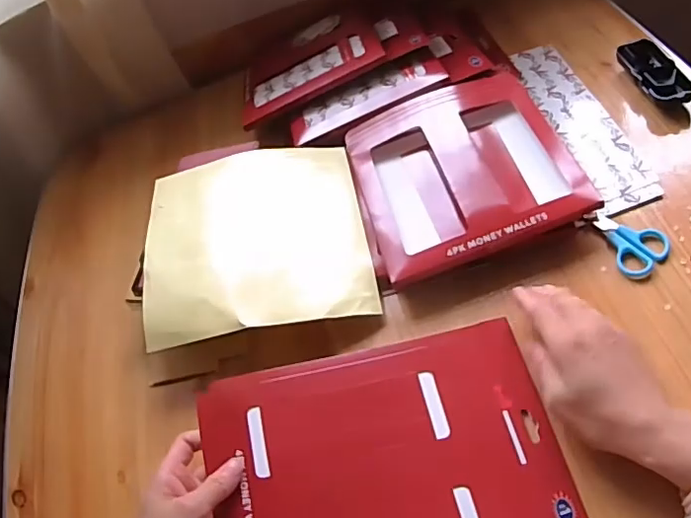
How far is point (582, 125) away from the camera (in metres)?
0.588

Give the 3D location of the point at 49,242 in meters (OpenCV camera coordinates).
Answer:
(-0.384, -0.011, 0.722)

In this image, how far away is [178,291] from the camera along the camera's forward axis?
0.528 meters

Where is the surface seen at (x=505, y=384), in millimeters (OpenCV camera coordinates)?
(119, 98, 444)

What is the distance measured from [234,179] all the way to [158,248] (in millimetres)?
110

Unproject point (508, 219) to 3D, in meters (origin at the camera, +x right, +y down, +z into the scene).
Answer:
(0.139, -0.033, 0.506)

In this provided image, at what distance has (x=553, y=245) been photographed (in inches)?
20.32

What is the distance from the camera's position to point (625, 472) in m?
0.374

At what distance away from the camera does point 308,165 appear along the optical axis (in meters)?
0.637

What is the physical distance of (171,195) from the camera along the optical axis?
61.8cm

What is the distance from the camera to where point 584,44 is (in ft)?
2.234

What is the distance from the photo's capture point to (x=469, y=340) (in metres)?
0.475

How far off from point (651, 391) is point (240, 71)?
2.295ft

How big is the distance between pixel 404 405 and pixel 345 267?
0.145 meters

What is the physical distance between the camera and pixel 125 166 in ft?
2.555
